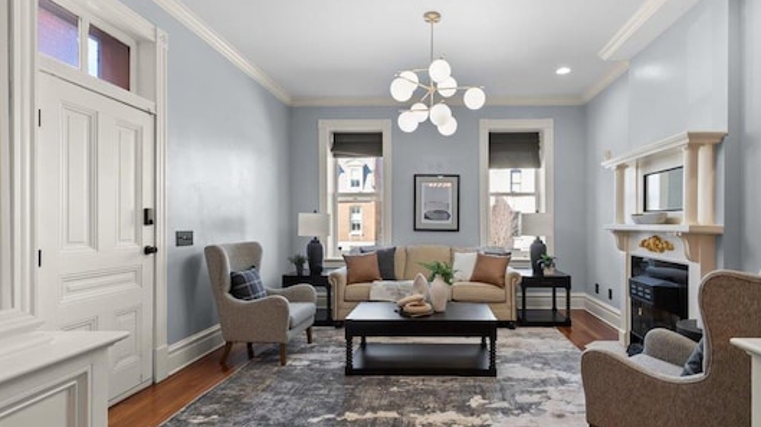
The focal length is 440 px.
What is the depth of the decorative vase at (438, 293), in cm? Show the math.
Opposite edges: (441, 276), (436, 312)
Real span ≈ 29.4 cm
Span in pixels = sqrt((441 - 436)^2 + (312 - 276)^2) = 36 px
Distance = focal length * real span / span in pixels = 440 * 29.4 / 36 = 359.3 cm
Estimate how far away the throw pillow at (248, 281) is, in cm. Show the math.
Opposite edges: (229, 289), (266, 289)
Real span ≈ 31.0 cm
Span in pixels = 266 - 229 = 37 px
Distance = focal length * real span / span in pixels = 440 * 31.0 / 37 = 368.6 cm
